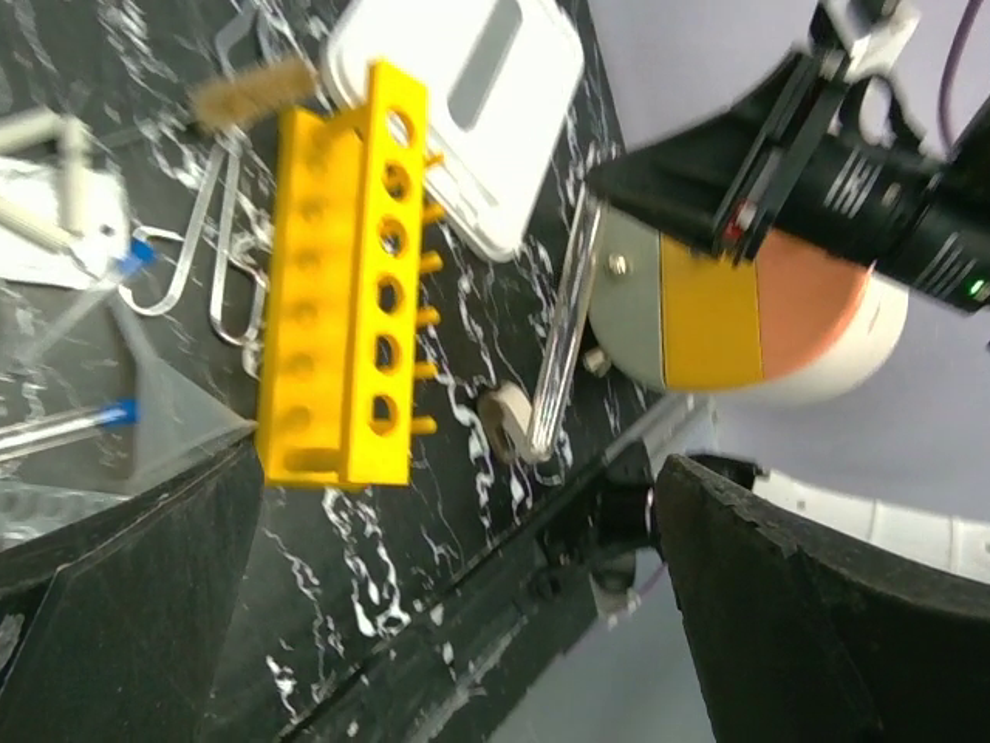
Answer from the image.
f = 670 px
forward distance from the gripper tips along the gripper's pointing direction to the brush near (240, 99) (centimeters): 28
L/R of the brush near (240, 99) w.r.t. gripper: left
